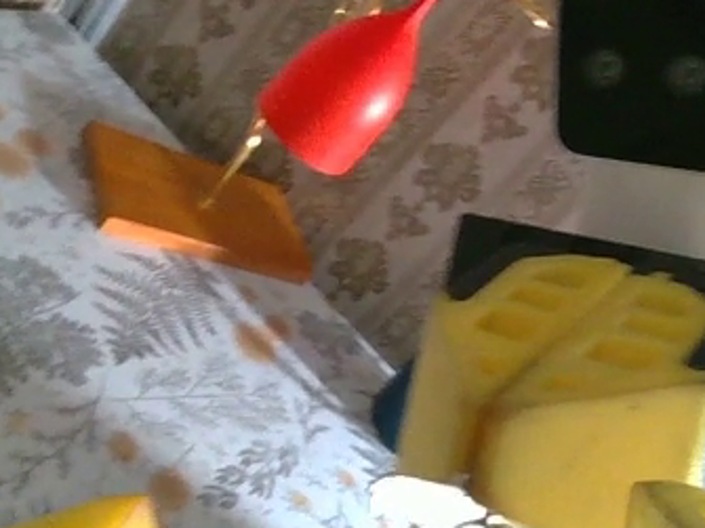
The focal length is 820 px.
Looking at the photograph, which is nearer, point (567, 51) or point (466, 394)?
point (466, 394)

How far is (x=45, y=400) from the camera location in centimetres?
50.2

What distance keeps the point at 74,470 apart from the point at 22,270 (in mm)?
152

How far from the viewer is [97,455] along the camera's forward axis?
500mm

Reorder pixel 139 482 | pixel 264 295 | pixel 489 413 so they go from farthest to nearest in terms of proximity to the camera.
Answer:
pixel 264 295
pixel 139 482
pixel 489 413

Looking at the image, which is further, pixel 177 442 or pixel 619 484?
pixel 177 442

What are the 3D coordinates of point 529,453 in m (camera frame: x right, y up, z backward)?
(0.025, -0.026, -0.115)

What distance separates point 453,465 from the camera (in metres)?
0.120

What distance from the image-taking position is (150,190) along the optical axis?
69.1 centimetres

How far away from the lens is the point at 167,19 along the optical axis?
85.1 centimetres

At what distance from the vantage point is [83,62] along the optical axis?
2.609 feet

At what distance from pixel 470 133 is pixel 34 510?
0.484m

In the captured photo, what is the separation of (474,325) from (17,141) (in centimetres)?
59.3

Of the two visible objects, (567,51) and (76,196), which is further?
(76,196)

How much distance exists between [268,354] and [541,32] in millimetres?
364

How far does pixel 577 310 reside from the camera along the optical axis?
145 millimetres

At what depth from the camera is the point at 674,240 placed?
0.621 ft

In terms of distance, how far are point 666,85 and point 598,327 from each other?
0.062 m

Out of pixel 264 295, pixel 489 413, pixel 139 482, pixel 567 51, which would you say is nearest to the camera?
pixel 489 413

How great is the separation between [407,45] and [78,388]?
0.304 meters

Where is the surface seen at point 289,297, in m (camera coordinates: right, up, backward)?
(-0.057, -0.030, -0.753)

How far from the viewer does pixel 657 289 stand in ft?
0.503

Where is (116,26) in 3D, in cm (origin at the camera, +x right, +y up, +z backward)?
(-25.3, 25.6, -87.7)
